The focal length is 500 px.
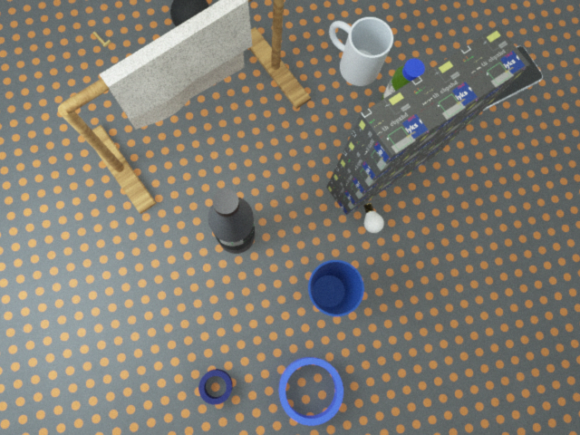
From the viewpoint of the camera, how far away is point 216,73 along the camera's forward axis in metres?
0.77

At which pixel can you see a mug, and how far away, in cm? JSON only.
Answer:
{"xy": [367, 43], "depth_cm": 84.9}

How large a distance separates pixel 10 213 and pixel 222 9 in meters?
0.47

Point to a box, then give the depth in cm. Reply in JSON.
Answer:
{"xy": [422, 118], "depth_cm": 53.1}

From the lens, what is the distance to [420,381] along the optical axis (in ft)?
2.53

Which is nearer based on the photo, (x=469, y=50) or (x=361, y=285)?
(x=469, y=50)

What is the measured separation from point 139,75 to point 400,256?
473 millimetres

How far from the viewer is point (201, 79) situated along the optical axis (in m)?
0.76

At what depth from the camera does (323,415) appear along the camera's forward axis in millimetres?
732

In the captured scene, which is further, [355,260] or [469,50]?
[355,260]

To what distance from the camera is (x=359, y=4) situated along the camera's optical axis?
2.937 feet

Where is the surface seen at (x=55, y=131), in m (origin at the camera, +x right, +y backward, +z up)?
(-0.382, -0.820, 0.140)

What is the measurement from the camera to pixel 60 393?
0.74 meters

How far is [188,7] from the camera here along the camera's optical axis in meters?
0.81

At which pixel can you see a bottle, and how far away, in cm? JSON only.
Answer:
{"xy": [231, 221], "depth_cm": 61.6}

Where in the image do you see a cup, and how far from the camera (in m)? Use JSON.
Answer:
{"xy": [335, 288], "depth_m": 0.788}

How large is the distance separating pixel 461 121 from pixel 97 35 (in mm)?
613

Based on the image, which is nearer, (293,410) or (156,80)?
(156,80)

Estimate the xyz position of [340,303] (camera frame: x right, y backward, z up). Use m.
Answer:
(0.078, -0.781, -0.133)

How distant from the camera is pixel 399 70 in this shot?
0.77 meters

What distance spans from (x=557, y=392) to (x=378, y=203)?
40.0cm
